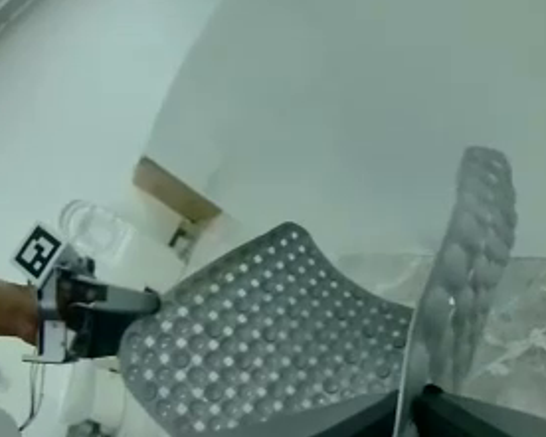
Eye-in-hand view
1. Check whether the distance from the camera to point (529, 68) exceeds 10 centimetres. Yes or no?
Yes.
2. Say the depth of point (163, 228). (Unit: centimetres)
Looks like 276.5 centimetres.
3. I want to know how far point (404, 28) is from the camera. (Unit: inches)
About 9.5 inches from the camera.
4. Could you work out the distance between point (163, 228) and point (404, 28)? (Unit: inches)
Around 108.1 inches, point to point.
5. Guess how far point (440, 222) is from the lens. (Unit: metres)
Somewhere near 0.469 metres.
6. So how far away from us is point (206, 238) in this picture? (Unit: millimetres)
Close to 2219 millimetres.
